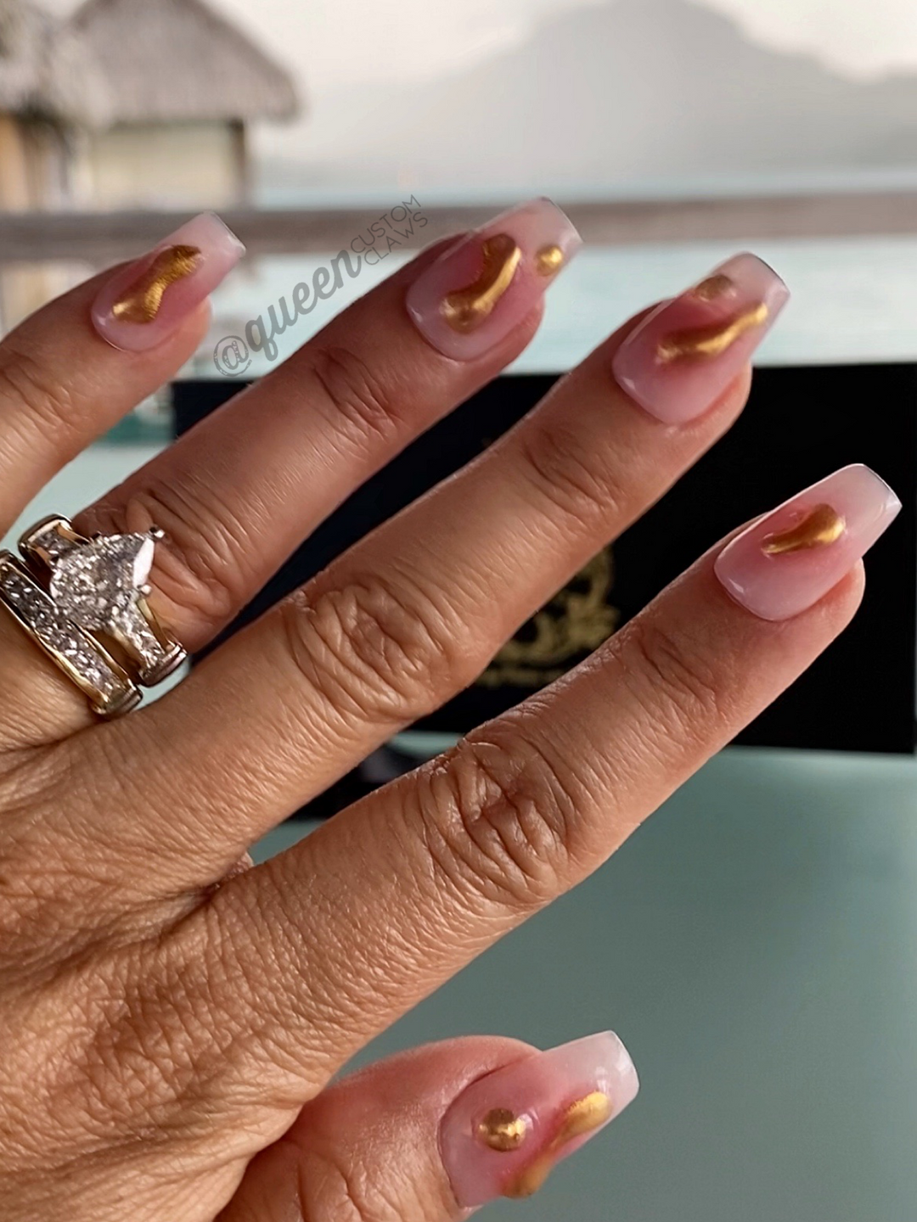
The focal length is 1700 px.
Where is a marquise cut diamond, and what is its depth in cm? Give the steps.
Position in the image: (103, 580)
Endpoints: (65, 613), (150, 538)
Apparent size = √((150 − 65)² + (613 − 538)²) = 113 px
True size ≈ 1.2 cm
Distance = focal length × true size ÷ apparent size = 1700 × 1.2 ÷ 113 = 18.1 cm
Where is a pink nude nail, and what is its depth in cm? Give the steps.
Position in the image: (533, 1117)
Endpoints: (450, 1176), (627, 1051)
Apparent size = √((627 − 450)² + (1176 − 1051)²) = 217 px
True size ≈ 2.2 cm
Distance = focal length × true size ÷ apparent size = 1700 × 2.2 ÷ 217 = 17.2 cm
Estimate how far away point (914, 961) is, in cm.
23.7
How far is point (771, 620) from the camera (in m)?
0.172
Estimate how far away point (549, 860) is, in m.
0.176
